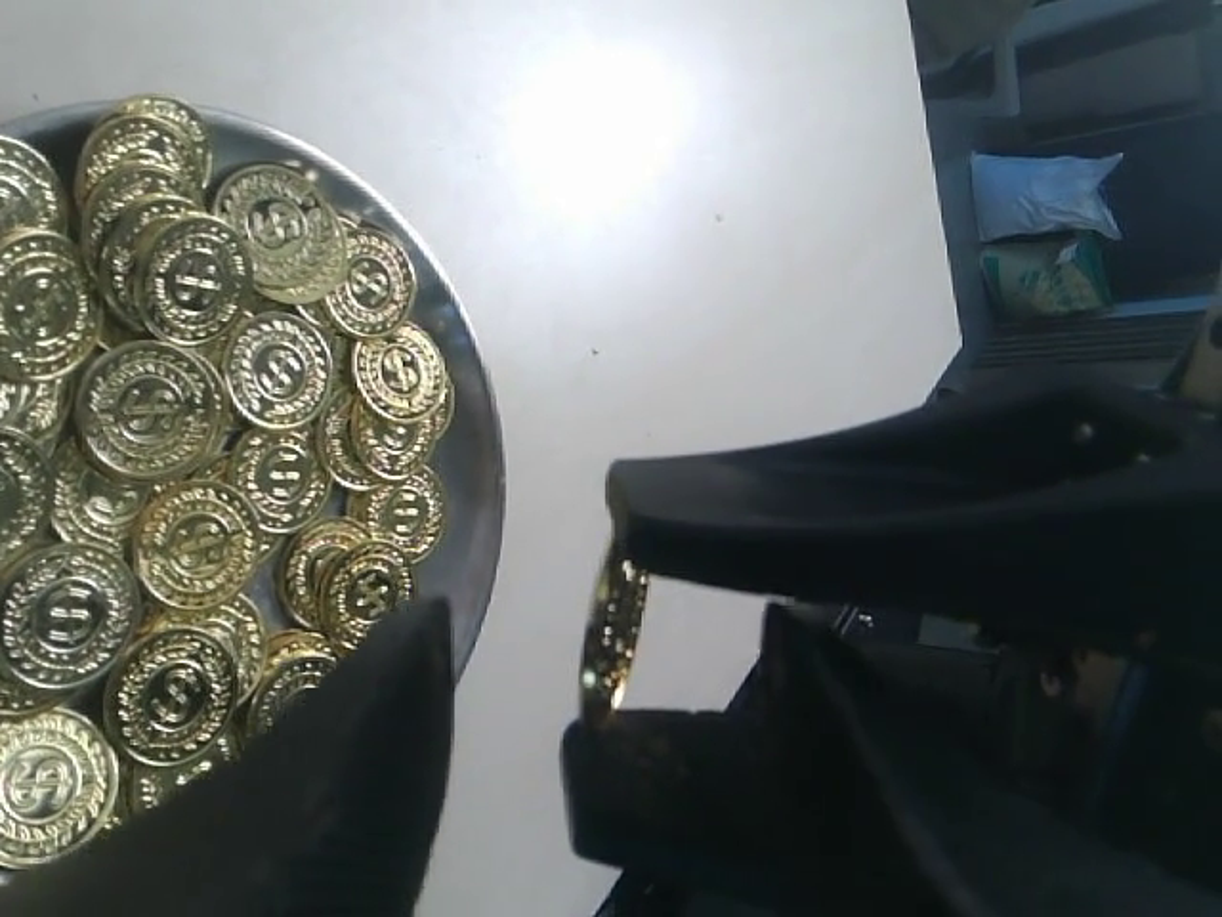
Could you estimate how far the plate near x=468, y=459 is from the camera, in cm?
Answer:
32 cm
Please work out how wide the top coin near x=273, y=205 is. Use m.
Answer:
0.03 m
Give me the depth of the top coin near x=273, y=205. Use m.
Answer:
0.26 m
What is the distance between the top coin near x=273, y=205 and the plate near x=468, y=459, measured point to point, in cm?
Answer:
11 cm
